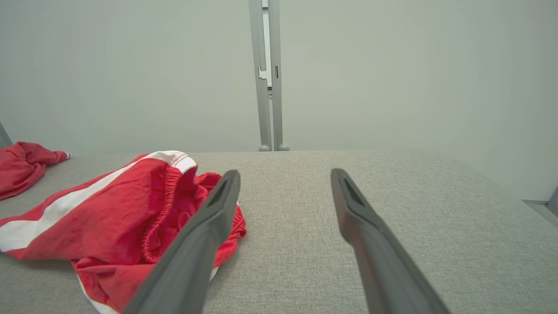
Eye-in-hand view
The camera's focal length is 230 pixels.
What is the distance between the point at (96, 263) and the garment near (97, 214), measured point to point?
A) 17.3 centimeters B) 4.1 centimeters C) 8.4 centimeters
B)
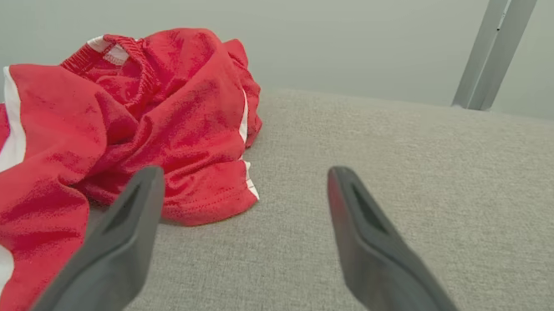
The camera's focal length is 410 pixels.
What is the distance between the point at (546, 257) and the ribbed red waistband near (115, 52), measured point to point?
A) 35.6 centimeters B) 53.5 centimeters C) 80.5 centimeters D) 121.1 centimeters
A)
